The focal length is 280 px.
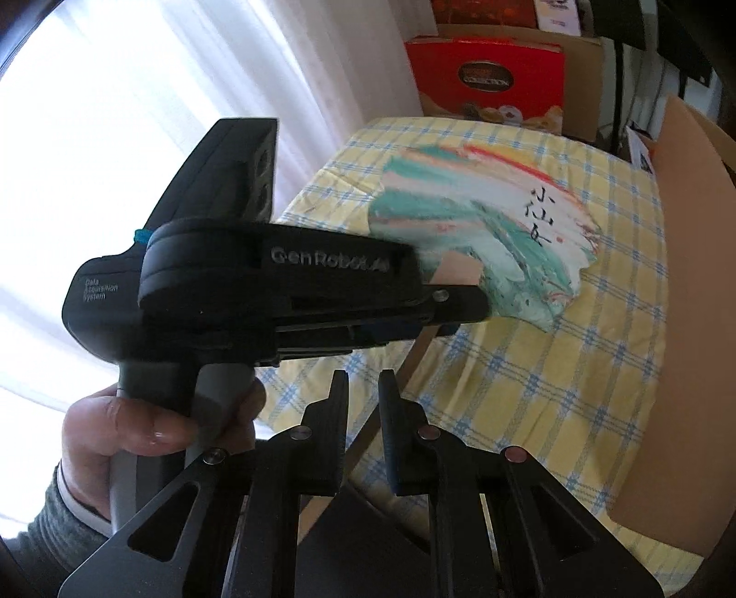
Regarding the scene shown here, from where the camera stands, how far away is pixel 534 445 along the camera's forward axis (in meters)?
0.130

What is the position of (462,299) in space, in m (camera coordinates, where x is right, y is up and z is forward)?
(0.051, 0.003, 0.135)

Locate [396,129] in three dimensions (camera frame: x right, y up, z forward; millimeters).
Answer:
(48, 235, 324)

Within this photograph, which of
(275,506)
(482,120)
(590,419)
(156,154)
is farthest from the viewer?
(482,120)

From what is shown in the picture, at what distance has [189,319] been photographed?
65 millimetres

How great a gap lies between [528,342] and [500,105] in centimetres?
53.9

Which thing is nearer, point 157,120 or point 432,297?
point 432,297

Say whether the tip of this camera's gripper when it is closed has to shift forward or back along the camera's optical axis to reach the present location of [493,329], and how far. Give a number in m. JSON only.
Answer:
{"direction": "forward", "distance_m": 0.043}

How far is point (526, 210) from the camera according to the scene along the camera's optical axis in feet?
0.561

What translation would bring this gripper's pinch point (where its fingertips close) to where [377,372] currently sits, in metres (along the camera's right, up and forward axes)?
(0.010, -0.009, 0.059)

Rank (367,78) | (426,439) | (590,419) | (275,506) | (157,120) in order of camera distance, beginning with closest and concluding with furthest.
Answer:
1. (275,506)
2. (426,439)
3. (590,419)
4. (157,120)
5. (367,78)

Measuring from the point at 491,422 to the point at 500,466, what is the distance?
94 mm

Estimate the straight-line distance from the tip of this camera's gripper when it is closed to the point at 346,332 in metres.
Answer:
0.030

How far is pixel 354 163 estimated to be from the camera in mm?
314

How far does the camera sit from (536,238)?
0.162 metres

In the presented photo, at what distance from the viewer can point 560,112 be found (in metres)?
0.350

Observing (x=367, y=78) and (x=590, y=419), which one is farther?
(x=367, y=78)

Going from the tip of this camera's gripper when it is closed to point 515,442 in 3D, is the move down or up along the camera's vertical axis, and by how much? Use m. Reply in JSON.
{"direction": "down", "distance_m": 0.045}

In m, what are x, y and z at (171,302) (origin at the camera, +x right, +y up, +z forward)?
(-0.048, 0.001, 0.061)

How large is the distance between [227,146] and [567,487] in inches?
9.88

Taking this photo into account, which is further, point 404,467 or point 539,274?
point 539,274

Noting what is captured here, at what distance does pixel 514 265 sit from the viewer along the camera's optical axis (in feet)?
0.512

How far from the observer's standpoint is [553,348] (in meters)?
0.152

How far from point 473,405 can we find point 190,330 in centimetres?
15.4

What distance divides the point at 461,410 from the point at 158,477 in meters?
0.160

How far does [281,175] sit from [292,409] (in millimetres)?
401

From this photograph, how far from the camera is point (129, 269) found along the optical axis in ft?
0.210
